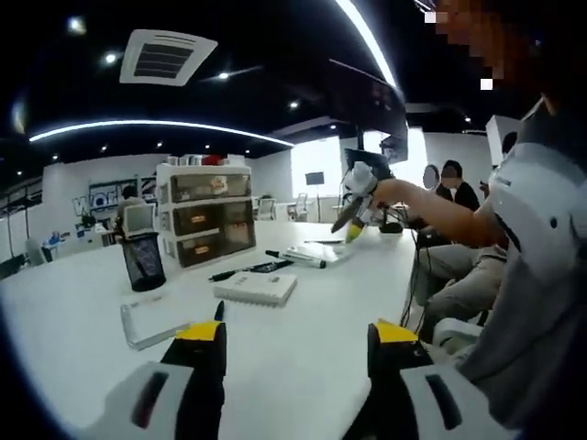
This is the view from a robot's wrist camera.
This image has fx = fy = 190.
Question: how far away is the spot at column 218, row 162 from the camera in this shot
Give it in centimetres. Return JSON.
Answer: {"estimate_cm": 502.0}

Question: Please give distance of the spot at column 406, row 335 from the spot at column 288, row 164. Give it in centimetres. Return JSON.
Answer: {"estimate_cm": 580.0}

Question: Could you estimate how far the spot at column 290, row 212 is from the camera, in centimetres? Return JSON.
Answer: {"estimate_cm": 468.9}

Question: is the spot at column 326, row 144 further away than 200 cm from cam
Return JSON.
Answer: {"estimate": true}

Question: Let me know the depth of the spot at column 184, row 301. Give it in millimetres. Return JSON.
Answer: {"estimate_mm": 244}

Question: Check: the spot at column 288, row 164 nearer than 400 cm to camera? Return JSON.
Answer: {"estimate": false}

